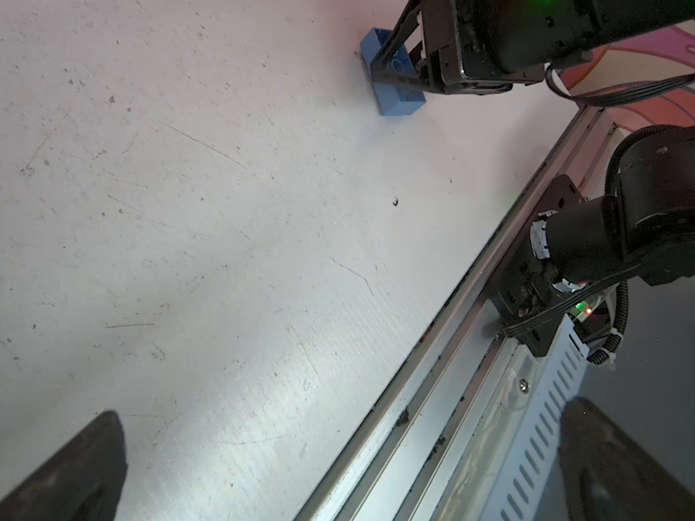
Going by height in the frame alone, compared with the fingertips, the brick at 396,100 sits higher.
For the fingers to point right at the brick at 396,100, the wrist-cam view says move up.
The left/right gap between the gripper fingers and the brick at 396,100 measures 0.06 metres right.
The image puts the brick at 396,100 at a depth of 0.31 metres.
